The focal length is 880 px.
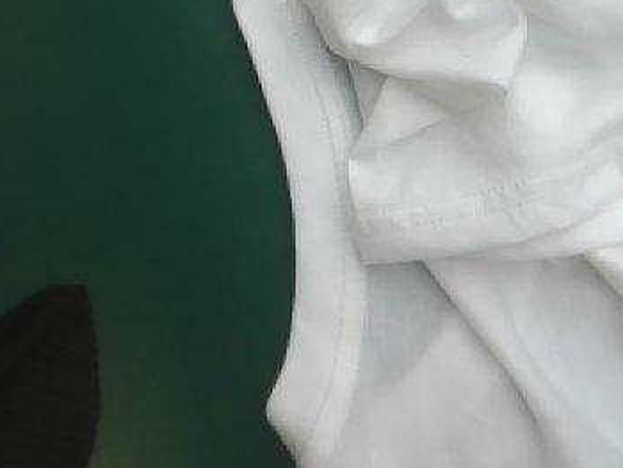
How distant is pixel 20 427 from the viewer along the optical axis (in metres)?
0.102

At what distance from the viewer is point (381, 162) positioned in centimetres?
31.4

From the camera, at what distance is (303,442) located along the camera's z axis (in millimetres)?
326

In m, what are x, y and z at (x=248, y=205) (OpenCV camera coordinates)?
(-0.024, -0.011, 0.332)

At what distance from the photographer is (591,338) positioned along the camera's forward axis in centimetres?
31.2

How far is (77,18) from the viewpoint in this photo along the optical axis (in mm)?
338

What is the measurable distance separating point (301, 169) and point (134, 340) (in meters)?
0.089

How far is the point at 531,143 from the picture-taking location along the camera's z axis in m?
0.305

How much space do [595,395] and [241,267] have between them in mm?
133

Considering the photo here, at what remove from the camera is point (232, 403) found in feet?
1.099

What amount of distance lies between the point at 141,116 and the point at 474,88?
0.127 meters

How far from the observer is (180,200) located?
0.335 m

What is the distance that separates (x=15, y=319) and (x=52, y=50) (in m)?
0.253

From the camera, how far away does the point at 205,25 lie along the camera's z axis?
332 mm

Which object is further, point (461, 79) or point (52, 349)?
point (461, 79)

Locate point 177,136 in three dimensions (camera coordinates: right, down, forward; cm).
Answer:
(-5.1, -3.7, 33.5)

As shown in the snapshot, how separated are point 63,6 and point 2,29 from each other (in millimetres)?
25

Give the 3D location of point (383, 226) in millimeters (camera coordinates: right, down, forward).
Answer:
(25, -2, 310)

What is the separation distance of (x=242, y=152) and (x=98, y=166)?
0.055 meters

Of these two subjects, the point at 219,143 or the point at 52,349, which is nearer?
the point at 52,349
